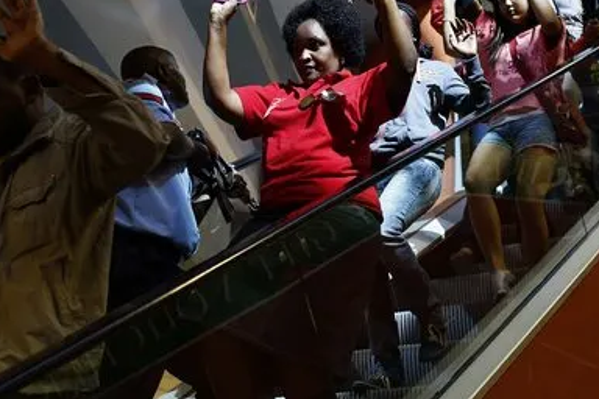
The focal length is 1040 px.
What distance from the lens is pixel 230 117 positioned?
3.13m

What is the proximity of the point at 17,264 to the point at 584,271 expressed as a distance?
1902 millimetres

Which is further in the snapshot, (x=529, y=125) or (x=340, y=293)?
(x=529, y=125)

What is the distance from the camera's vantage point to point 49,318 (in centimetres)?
208

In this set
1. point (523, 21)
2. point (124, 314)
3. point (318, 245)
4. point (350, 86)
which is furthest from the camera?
point (523, 21)

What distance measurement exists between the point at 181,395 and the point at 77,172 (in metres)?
0.61

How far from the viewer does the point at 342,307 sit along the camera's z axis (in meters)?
2.50

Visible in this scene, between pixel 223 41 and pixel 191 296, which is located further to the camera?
pixel 223 41

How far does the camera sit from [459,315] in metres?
2.90

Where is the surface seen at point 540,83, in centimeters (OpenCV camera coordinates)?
(85, -41, 359)

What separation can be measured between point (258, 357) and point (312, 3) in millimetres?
1545

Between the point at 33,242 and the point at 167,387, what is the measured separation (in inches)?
17.8

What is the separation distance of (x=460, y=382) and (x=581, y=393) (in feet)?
1.98

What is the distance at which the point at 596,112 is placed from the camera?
13.1 ft

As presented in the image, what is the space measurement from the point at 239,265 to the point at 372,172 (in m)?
0.64

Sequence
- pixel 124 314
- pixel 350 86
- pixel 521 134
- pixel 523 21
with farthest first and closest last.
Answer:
pixel 523 21 → pixel 521 134 → pixel 350 86 → pixel 124 314

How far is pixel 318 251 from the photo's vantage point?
8.08 ft

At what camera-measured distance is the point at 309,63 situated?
3200mm

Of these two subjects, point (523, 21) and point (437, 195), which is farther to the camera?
point (523, 21)

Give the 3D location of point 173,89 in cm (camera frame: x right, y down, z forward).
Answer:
(-41, -36, 345)

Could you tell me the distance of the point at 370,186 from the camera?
8.66 ft

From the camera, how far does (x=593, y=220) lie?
3668 millimetres

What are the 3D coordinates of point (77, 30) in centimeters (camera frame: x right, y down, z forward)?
(-163, -125, 770)
